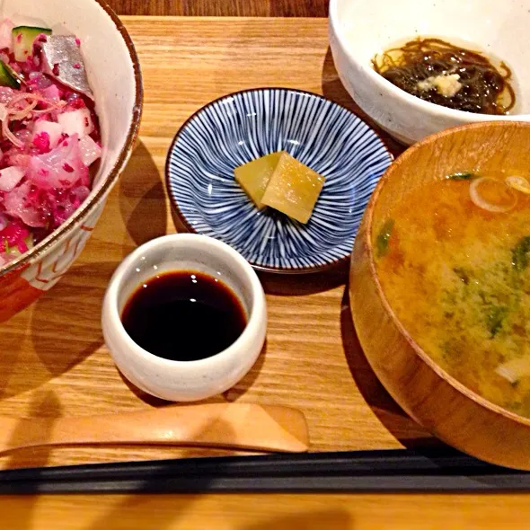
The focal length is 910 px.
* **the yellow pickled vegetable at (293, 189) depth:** 35.4 cm
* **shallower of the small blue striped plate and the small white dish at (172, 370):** the small white dish
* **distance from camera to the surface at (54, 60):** 33.4 cm
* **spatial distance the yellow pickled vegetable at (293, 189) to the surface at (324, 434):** 9.9 cm
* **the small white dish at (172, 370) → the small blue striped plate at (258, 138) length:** 13.3 cm
